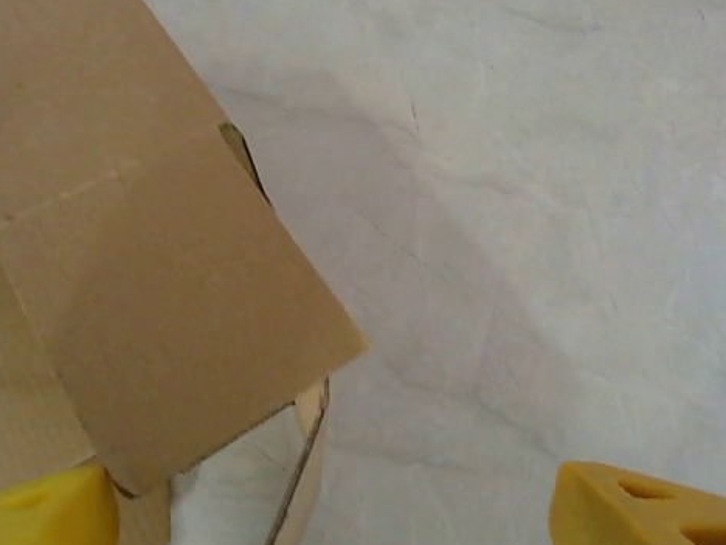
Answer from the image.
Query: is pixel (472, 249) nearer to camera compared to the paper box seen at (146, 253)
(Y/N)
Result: N.
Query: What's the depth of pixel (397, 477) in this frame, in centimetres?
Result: 24.2 cm.
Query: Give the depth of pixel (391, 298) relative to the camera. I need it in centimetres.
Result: 27.8 cm.
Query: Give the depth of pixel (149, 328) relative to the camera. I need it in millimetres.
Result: 99 mm.
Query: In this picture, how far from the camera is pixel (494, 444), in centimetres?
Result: 25.2 cm.
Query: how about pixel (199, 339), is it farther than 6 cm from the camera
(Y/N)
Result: Y.
